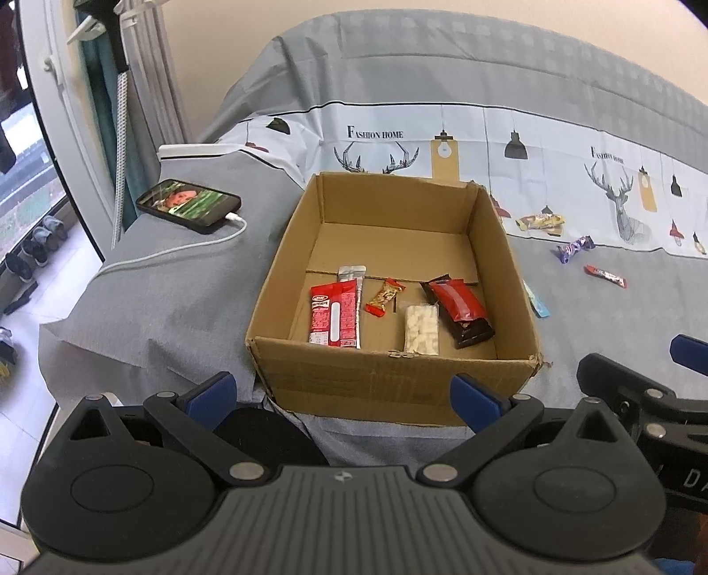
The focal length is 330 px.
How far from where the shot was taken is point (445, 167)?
65.0 cm

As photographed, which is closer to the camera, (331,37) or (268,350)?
(268,350)

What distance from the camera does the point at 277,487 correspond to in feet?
0.178

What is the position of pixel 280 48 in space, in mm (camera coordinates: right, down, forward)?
(-154, -582, 606)

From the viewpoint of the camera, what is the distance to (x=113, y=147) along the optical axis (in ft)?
2.243

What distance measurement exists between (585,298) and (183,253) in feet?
2.029

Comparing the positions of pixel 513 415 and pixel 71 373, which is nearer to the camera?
pixel 513 415

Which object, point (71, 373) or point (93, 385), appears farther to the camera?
point (93, 385)

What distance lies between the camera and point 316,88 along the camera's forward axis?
2.088 feet

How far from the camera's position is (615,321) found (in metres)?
0.422

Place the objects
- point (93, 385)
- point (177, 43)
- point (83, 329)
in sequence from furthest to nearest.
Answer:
1. point (177, 43)
2. point (93, 385)
3. point (83, 329)

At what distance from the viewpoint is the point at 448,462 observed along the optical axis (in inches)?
2.44

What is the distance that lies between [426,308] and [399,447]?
0.173 meters

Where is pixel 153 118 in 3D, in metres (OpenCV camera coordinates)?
(-0.503, -0.461, 0.663)

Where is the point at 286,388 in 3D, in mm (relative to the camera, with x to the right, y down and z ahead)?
(-62, 98, 332)

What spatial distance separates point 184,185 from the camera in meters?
0.425

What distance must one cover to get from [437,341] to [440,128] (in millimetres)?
503

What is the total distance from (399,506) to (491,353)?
1.229 feet

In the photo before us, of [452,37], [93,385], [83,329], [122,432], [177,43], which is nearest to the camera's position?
[122,432]

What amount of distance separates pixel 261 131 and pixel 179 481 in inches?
26.72

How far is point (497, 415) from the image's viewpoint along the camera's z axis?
94 mm

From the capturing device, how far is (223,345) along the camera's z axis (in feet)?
1.082

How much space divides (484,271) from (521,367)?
220 millimetres
